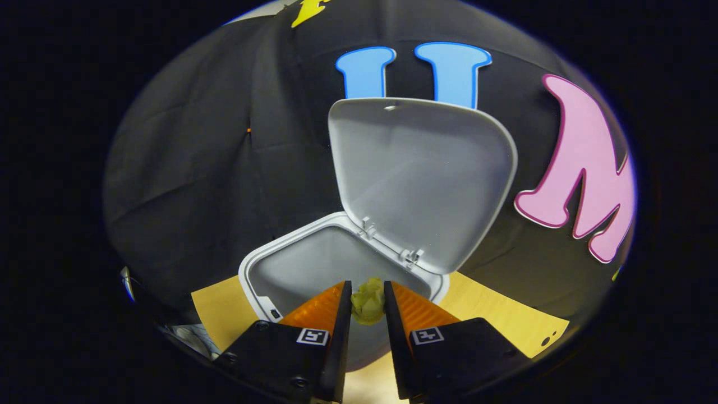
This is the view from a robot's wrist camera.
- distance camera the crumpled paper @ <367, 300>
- 115 millimetres
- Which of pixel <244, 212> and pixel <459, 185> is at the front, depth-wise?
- Pixel <459, 185>
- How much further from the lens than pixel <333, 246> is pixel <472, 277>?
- 104 millimetres
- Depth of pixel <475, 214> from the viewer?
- 128 millimetres
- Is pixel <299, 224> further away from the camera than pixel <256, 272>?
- Yes
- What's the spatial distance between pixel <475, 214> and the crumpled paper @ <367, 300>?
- 115 millimetres
